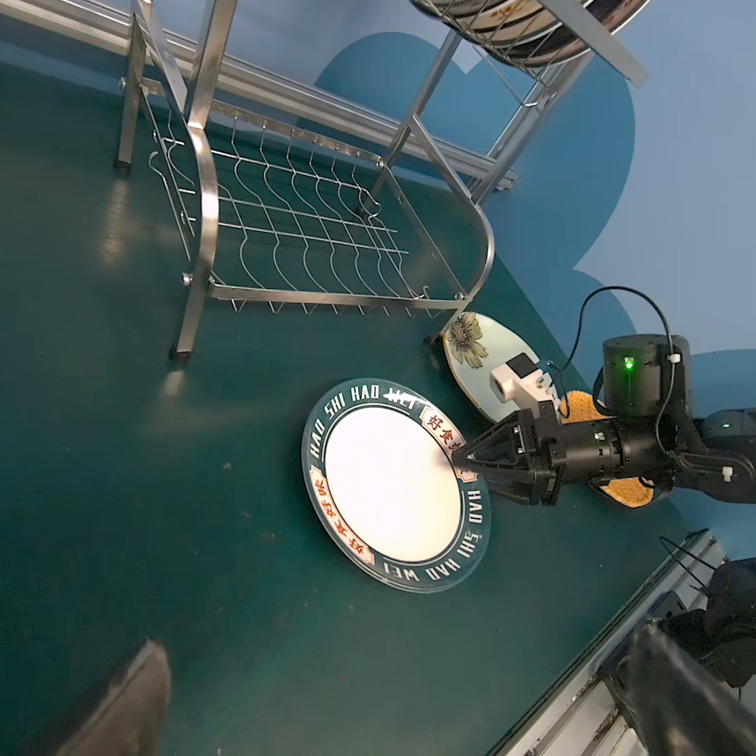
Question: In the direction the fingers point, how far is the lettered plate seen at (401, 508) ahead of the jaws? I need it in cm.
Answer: Close to 25.8 centimetres.

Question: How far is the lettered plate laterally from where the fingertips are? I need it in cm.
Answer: Best guess: 0.2 centimetres to the right.

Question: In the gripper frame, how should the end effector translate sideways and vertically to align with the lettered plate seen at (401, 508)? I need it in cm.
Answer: Move 0.2 centimetres to the right and 19.3 centimetres down.

